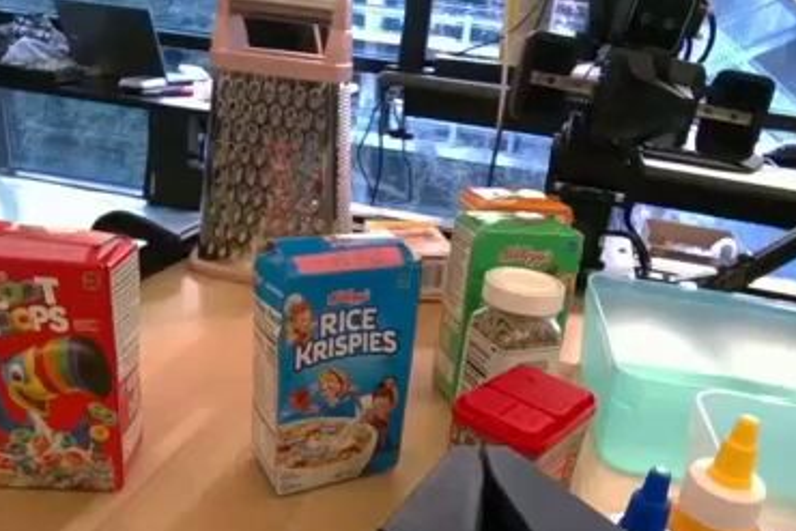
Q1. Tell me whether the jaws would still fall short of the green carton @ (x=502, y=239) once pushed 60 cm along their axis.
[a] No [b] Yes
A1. a

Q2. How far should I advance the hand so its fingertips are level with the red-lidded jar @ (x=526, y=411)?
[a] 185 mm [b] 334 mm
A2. a

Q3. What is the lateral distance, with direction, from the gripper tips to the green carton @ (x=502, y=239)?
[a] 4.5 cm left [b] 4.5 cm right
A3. b

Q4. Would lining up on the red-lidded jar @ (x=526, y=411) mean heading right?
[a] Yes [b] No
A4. a

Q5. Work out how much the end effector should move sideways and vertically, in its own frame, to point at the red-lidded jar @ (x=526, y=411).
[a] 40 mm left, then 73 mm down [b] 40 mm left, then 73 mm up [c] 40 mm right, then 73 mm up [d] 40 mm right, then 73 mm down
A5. d

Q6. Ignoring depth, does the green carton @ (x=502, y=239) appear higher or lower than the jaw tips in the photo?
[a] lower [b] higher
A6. b

